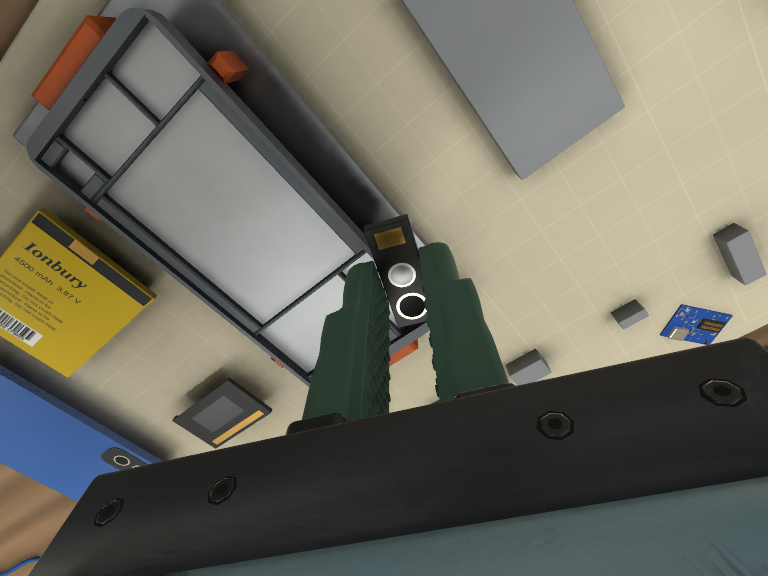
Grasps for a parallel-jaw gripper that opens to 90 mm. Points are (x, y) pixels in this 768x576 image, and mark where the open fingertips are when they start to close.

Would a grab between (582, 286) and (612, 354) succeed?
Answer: No

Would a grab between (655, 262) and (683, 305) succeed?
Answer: No

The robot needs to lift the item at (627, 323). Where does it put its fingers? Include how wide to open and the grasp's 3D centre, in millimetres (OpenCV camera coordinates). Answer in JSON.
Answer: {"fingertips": [[615, 292], [637, 327]], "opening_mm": 28, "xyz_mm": [129, 12, 220]}

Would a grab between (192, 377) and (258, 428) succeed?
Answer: Yes

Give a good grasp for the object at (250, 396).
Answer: [[190, 378], [261, 428]]

